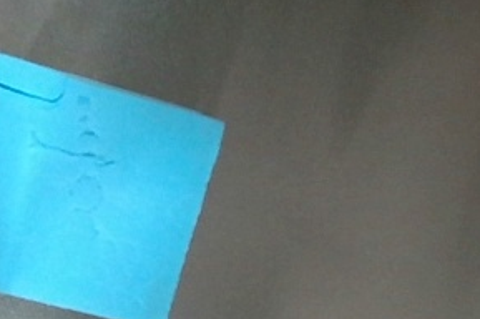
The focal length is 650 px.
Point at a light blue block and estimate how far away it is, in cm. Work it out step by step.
Location: (87, 175)
Opposite edges: (48, 303), (110, 86)
Size in the image = √((110 - 48)² + (303 - 86)²) = 226 px
True size ≈ 5.9 cm
Depth = focal length · true size / size in the image = 650 · 5.9 / 226 = 17.0 cm
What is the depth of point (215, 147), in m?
0.167
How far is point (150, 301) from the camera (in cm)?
17.2
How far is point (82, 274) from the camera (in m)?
0.169
